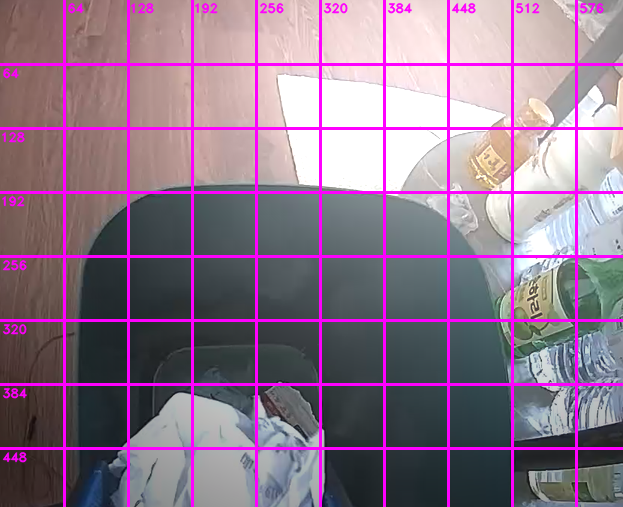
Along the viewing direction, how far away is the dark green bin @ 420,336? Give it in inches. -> Relative to the camera, the dark green bin @ 420,336 sits at a depth of 12.4 inches.
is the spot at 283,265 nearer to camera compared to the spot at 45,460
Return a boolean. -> True
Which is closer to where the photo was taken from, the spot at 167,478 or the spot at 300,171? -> The nearer to the camera, of the spot at 167,478 and the spot at 300,171, is the spot at 167,478.
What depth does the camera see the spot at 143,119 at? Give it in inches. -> The picture puts the spot at 143,119 at a depth of 22.9 inches.
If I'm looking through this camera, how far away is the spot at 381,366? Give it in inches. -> The distance from the camera to the spot at 381,366 is 14.5 inches.
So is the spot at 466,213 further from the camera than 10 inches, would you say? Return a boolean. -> True
